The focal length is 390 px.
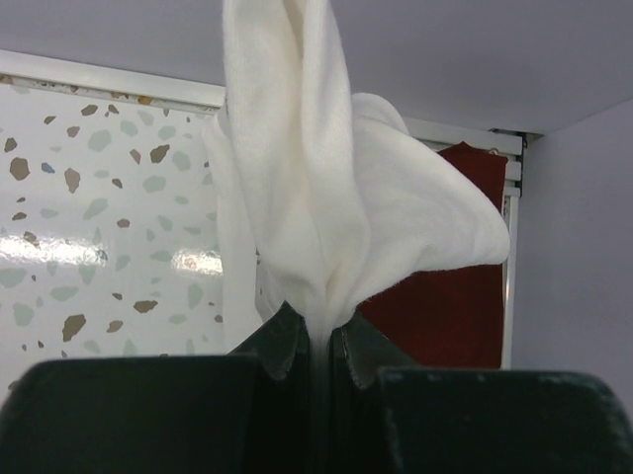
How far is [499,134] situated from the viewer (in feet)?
1.422

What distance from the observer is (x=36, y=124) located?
324 mm

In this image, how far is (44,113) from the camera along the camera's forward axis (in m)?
0.326

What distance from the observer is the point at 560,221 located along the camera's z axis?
40.4 centimetres

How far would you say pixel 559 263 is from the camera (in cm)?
40.0

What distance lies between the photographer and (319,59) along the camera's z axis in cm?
10.6

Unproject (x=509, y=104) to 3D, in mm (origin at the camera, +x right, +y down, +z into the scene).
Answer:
(175, -132, 365)

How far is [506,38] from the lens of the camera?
0.871ft

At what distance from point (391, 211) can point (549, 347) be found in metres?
0.364

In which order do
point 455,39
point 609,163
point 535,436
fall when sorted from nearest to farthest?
point 535,436 → point 455,39 → point 609,163

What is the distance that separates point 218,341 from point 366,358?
0.964ft

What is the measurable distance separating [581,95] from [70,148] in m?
0.446

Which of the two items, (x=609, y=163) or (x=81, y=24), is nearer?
(x=81, y=24)

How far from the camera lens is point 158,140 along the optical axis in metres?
0.344

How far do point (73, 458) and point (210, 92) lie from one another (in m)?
0.373

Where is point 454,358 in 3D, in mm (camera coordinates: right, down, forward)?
(127, 113, 377)

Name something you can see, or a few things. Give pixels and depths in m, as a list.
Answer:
- white cloth (316, 188): 0.106 m

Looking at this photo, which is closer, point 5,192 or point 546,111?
point 5,192
